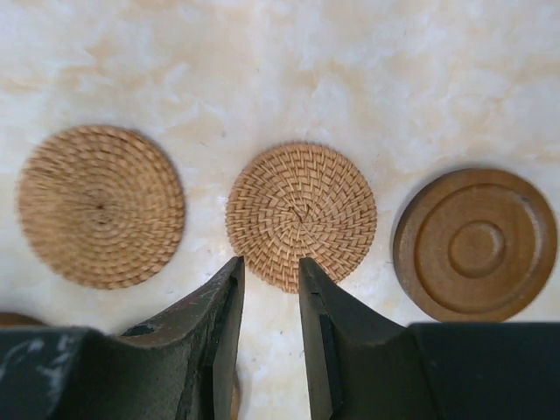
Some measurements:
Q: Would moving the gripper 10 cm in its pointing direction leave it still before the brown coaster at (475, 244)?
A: no
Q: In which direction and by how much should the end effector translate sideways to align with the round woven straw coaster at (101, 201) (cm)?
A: left by 11.0 cm
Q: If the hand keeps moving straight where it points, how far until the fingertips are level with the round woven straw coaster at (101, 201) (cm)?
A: 6.6 cm
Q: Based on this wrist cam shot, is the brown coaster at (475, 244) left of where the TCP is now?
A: no
